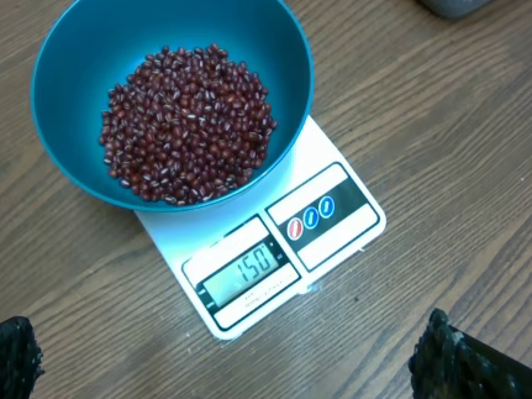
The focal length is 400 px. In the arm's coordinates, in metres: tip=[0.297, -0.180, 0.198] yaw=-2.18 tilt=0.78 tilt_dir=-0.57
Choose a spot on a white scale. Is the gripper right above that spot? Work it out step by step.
White scale: at (249, 247)
Going straight down, the gripper lands at: (240, 335)
Error right in the image ≈ 0.007 m
Error up in the image ≈ 0.060 m
Image right, in the arm's axes = (cos(yaw), sin(yaw)) = (cos(-2.18), sin(-2.18)) = (-0.572, -0.820)
Image up, in the arm's axes = (-sin(yaw), cos(yaw)) = (0.820, -0.572)
Move = error right · image right + error up · image up = 0.007 · (-0.572, -0.820) + 0.060 · (0.820, -0.572) = (0.045, -0.040) m
Goal = tip + move = (0.297, -0.180) + (0.045, -0.040) = (0.342, -0.220) m
Length of the move = √(0.045² + (-0.040)²) = 0.060 m
Lined up (within 0.02 m)? 0.060 ≥ 0.02, so no
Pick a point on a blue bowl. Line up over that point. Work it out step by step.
Blue bowl: at (142, 12)
Going straight down, the gripper lands at: (240, 335)
Error right in the image ≈ -0.070 m
Error up in the image ≈ 0.216 m
Image right, in the arm's axes = (cos(yaw), sin(yaw)) = (cos(-2.18), sin(-2.18)) = (-0.572, -0.820)
Image up, in the arm's axes = (-sin(yaw), cos(yaw)) = (0.820, -0.572)
Move = error right · image right + error up · image up = -0.070 · (-0.572, -0.820) + 0.216 · (0.820, -0.572) = (0.217, -0.066) m
Goal = tip + move = (0.297, -0.180) + (0.217, -0.066) = (0.514, -0.246) m
Length of the move = √(0.217² + (-0.066)²) = 0.227 m
Lined up to begin with (within 0.02 m)? 0.227 ≥ 0.02, so no
